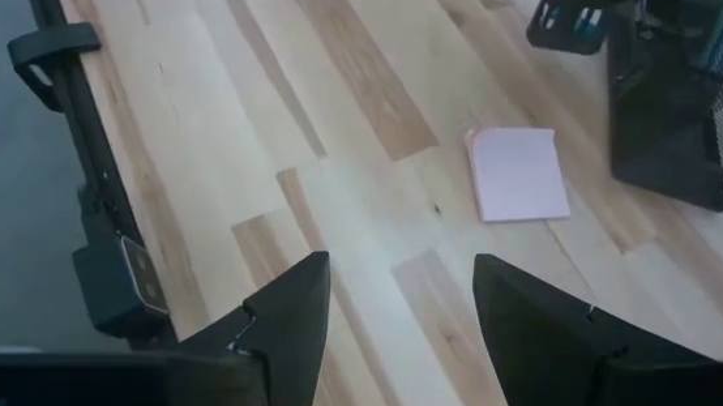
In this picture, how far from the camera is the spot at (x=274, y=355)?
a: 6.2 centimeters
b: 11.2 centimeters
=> a: 6.2 centimeters
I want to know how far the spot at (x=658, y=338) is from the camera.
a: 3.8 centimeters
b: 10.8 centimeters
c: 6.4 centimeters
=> c: 6.4 centimeters
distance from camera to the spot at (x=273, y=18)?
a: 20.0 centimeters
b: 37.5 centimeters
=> b: 37.5 centimeters
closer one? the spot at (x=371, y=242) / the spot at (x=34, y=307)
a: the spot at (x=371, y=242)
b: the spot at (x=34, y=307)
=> a: the spot at (x=371, y=242)
